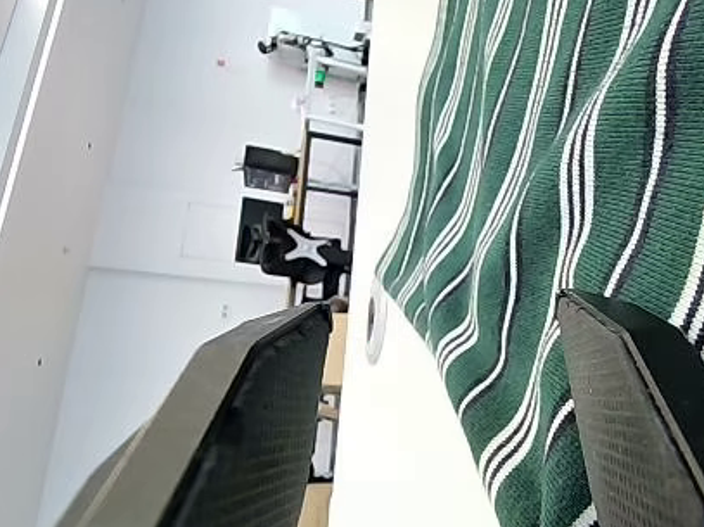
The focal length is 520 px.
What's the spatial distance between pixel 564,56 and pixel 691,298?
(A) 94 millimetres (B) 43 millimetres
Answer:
(A) 94 millimetres
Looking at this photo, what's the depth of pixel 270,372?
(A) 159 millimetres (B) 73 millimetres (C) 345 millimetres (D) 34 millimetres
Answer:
(B) 73 millimetres
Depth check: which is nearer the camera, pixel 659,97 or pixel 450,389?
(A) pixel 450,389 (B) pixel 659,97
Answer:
(B) pixel 659,97
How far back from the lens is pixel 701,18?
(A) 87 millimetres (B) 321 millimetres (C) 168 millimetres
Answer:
(A) 87 millimetres
